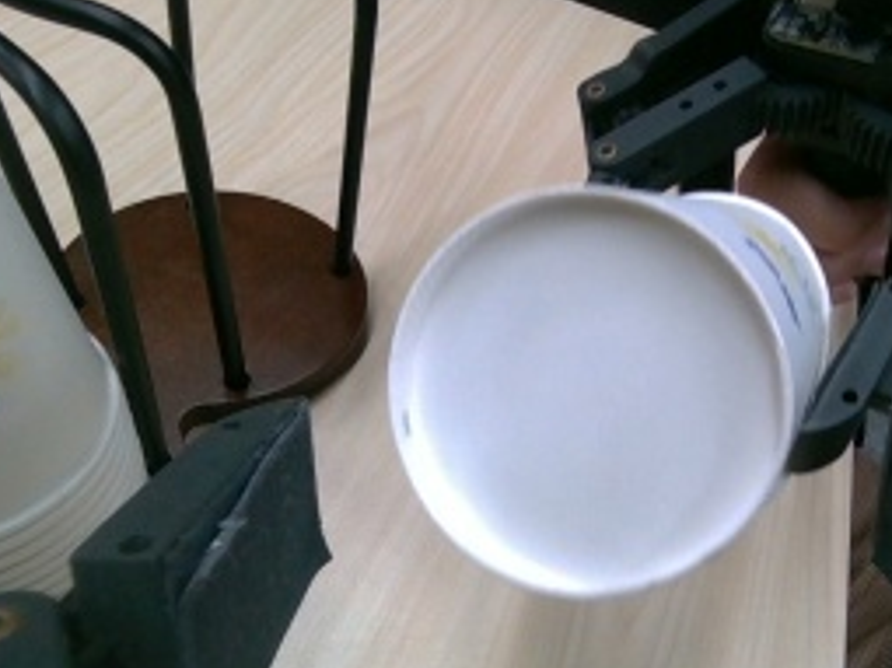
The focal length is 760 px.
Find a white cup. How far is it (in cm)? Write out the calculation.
Position in the image: (610, 347)
Edge pixels: (591, 597), (620, 189)
Size in the image = √((620 − 591)² + (597 − 189)²) = 409 px
Actual size ≈ 5.2 cm
Depth = focal length × actual size / size in the image = 760 × 5.2 / 409 = 9.7 cm
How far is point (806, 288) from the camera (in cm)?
12.4
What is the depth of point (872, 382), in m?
0.143
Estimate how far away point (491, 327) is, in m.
0.101
